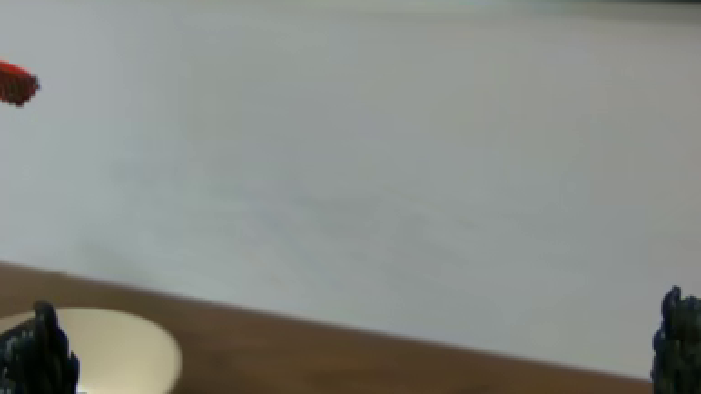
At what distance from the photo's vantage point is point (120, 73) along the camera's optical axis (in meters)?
0.658

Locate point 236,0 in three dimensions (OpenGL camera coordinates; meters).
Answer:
(-0.119, 0.207, -0.608)

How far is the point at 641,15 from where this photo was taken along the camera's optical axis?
52.6 cm

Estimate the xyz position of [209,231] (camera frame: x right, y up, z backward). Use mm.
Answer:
(-161, -39, -682)

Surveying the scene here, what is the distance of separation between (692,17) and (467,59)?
8.01 inches

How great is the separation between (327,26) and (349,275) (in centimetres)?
26.9

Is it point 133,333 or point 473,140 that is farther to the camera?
point 473,140

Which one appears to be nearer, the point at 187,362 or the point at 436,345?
the point at 187,362

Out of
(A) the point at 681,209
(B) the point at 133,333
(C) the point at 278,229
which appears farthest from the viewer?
(C) the point at 278,229

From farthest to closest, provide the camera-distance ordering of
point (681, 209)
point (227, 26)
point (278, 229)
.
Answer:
point (278, 229) → point (227, 26) → point (681, 209)

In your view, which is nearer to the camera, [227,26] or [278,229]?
[227,26]

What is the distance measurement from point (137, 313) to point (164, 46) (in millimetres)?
303

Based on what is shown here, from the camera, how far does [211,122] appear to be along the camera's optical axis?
647 millimetres

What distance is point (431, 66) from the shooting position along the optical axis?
0.580 metres

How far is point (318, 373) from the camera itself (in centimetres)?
58.8

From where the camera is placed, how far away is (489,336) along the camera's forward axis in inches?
25.30

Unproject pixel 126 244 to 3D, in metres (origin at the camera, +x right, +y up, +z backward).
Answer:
(-0.268, -0.056, -0.710)

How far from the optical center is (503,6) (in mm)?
551

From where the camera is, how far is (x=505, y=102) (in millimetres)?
573

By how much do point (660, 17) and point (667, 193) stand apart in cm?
16.7

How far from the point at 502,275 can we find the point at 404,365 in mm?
138

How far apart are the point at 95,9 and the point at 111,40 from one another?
0.039 metres

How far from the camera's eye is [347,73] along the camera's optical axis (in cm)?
60.1
